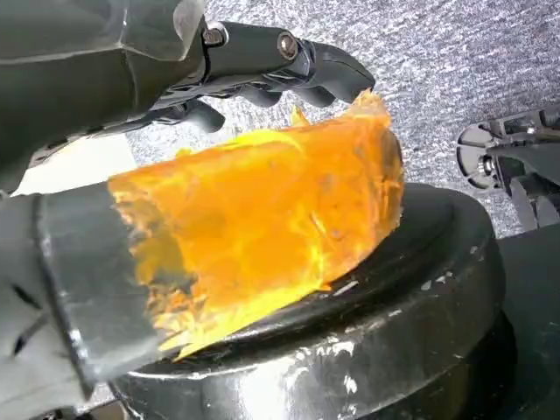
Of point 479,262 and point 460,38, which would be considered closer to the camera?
point 479,262

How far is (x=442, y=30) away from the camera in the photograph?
1.657 feet

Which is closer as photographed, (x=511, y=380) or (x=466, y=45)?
(x=511, y=380)

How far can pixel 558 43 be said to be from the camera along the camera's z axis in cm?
43.5

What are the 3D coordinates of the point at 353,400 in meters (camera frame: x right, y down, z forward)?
(0.012, 0.032, 0.063)

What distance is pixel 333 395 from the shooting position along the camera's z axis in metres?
0.062

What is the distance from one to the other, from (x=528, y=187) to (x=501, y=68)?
0.910 ft

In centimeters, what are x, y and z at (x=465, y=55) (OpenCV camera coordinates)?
(24.2, -20.3, 49.7)

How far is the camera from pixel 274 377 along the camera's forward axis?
6.2cm

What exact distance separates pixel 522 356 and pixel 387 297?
0.048 metres

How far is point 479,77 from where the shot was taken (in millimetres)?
495

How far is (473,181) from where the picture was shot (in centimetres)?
52.9

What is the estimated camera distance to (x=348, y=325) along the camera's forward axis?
0.063 m

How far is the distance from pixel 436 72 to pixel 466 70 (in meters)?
0.039

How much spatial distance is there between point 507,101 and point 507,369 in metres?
0.495

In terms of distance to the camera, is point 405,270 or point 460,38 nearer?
point 405,270

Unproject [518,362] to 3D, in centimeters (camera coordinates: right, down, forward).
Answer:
(5.5, 3.5, 8.7)

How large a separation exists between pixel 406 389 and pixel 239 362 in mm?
29

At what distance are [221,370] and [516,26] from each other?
0.547m

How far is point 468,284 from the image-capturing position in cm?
7.1

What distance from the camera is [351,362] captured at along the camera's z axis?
62mm
